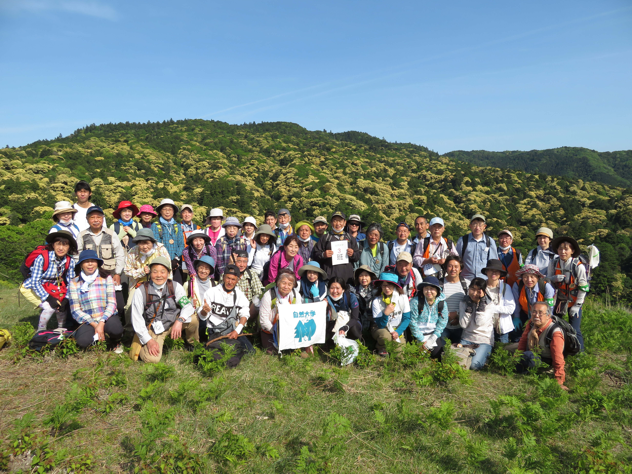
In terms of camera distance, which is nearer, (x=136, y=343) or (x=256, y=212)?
(x=136, y=343)

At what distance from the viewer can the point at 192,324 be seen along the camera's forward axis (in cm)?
577

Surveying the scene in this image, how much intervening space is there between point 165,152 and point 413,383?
64964 mm

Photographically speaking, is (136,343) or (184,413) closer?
(184,413)

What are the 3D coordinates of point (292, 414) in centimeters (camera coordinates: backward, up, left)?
(-432, -227, 31)

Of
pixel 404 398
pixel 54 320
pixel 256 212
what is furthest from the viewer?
pixel 256 212

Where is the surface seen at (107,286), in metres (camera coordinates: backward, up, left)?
(-5.56, -0.82, 3.44)

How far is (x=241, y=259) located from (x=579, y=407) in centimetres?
570

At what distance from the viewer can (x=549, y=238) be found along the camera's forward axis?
6773mm

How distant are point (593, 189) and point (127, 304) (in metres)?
62.4

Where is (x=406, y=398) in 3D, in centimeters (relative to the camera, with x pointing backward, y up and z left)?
(-473, -227, -128)

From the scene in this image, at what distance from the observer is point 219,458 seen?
3.45 metres

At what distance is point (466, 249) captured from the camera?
7.06m

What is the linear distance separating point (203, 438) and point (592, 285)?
28489 mm

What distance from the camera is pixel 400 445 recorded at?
12.3ft

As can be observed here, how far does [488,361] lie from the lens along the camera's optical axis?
18.7 feet

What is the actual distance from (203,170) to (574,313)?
5484 cm

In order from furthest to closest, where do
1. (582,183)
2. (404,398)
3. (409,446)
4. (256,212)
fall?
(582,183), (256,212), (404,398), (409,446)

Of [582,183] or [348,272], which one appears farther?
[582,183]

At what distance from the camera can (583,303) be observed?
6879 mm

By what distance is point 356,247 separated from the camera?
24.6 ft

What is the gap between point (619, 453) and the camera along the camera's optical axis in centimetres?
386

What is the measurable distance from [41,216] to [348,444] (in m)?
31.3
